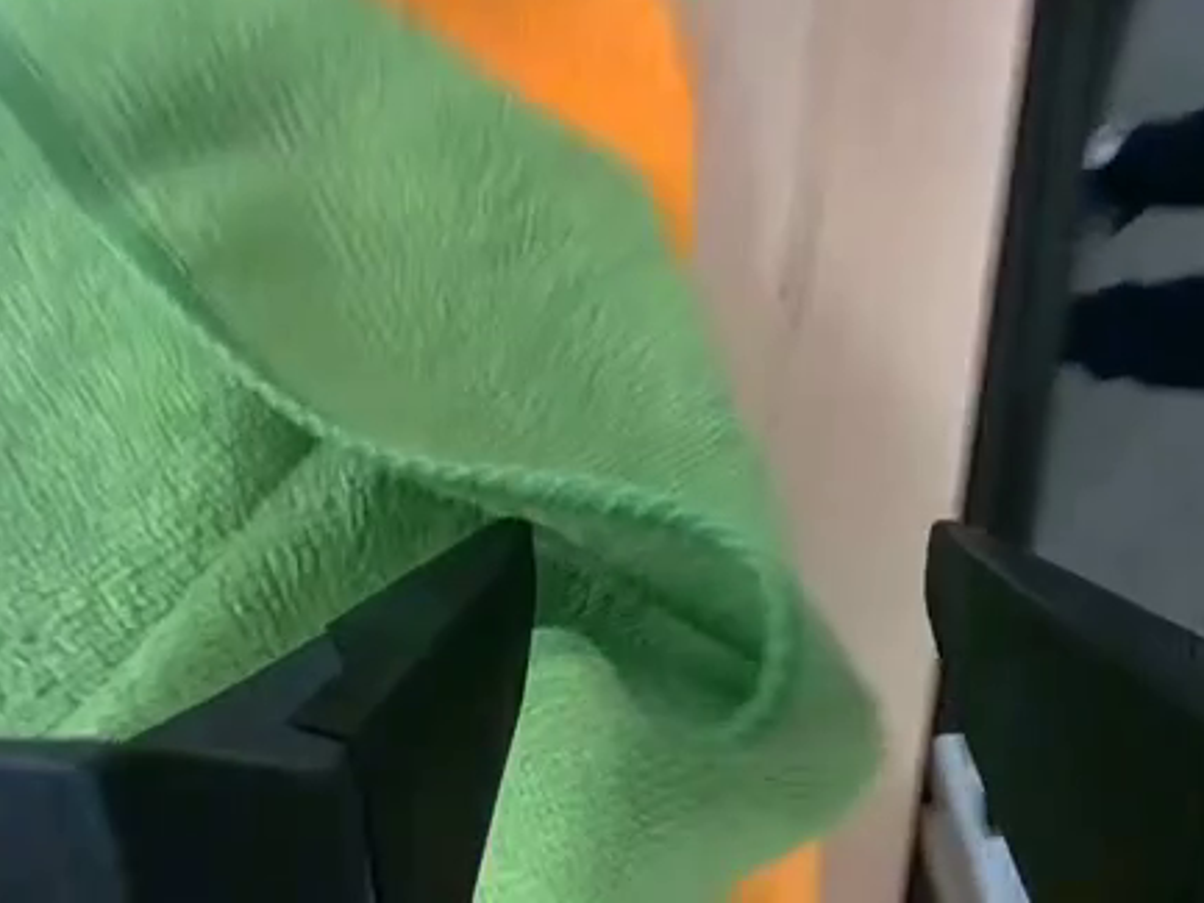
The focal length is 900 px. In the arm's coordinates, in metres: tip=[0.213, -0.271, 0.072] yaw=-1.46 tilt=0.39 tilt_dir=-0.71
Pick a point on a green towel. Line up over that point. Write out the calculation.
Green towel: pixel (132, 473)
Where the gripper would land: (594, 470)
Gap right in the picture ≈ -0.076 m
Gap up in the picture ≈ 0.010 m
Picture right, in the arm's axes = (cos(yaw), sin(yaw)) = (cos(-1.46), sin(-1.46)) = (0.111, -0.994)
Picture up, in the arm's axes = (-sin(yaw), cos(yaw)) = (0.994, 0.111)
Move = gap right × picture right + gap up × picture up = -0.076 × (0.111, -0.994) + 0.010 × (0.994, 0.111) = (0.002, 0.077) m
Goal = tip + move = (0.213, -0.271) + (0.002, 0.077) = (0.215, -0.194) m
Length of the move = √(0.002² + 0.077²) = 0.077 m
Lined up before moving (within 0.02 m)? 0.077 ≥ 0.02, so no
